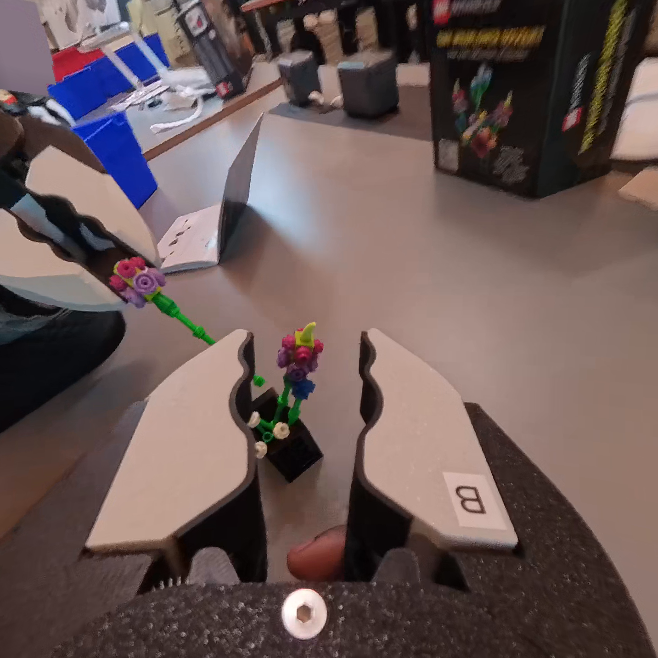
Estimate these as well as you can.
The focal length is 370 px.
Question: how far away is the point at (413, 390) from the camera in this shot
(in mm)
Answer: Approximately 97 millimetres.

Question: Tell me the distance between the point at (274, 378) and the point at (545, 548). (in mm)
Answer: Approximately 201 millimetres.

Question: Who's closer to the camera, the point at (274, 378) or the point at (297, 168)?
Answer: The point at (274, 378).

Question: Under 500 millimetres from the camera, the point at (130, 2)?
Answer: No.

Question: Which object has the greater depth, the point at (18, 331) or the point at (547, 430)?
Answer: The point at (18, 331).

